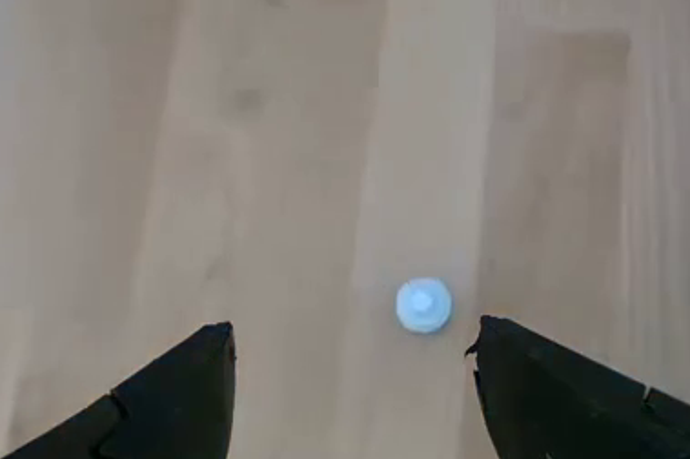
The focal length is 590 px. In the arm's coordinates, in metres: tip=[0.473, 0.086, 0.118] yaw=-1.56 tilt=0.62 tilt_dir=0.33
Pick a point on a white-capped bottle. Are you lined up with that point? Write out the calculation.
White-capped bottle: pixel (423, 305)
Going straight down, the gripper lands at: (394, 355)
Offset right in the image ≈ 0.012 m
Offset up in the image ≈ 0.015 m
Image right, in the arm's axes = (cos(yaw), sin(yaw)) = (cos(-1.56), sin(-1.56)) = (0.011, -1.000)
Image up, in the arm's axes = (-sin(yaw), cos(yaw)) = (1.000, 0.011)
Move = offset right × image right + offset up × image up = 0.012 × (0.011, -1.000) + 0.015 × (1.000, 0.011) = (0.015, -0.012) m
New position = tip + move = (0.473, 0.086) + (0.015, -0.012) = (0.488, 0.074) m
Length of the move = √(0.015² + (-0.012)²) = 0.019 m
Lined up (within 0.02 m)? 0.019 < 0.02, so yes
